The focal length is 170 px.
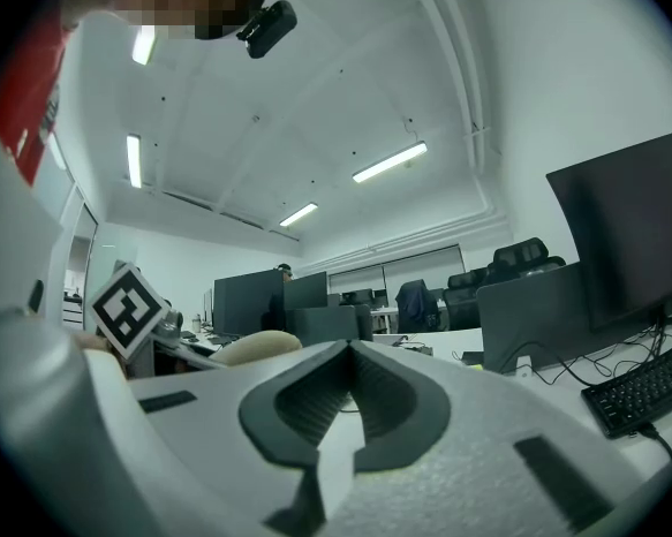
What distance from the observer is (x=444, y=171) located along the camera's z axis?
2.691 m

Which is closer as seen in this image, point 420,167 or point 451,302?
point 451,302

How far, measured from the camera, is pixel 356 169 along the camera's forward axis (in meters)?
2.926

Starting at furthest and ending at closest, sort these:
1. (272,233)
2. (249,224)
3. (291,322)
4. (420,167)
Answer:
(272,233) → (249,224) → (420,167) → (291,322)

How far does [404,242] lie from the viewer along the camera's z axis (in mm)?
3129

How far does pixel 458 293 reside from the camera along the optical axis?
1.729 m

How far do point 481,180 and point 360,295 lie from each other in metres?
3.218

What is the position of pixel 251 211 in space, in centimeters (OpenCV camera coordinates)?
(-220.9, -145.6, 417.6)

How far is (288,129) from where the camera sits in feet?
6.817

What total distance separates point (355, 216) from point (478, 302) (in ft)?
13.386

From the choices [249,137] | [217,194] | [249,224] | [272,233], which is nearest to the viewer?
[249,137]

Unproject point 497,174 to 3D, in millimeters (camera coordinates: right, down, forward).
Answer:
(2551, -1464, 1870)

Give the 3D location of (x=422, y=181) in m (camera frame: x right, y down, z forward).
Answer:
(1.753, -1.768, 3.036)

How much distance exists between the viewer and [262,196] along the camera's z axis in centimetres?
361.9

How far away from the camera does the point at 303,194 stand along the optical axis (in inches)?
142.65

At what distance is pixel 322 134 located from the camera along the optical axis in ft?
7.203

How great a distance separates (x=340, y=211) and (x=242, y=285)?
376.8cm

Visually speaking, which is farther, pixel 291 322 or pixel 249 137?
pixel 249 137

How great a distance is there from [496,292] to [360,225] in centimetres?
391.2

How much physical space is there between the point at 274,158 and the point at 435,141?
2.690 m

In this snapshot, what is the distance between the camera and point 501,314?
0.331 metres

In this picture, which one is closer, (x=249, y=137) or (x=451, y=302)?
(x=451, y=302)

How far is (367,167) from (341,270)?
266.3cm
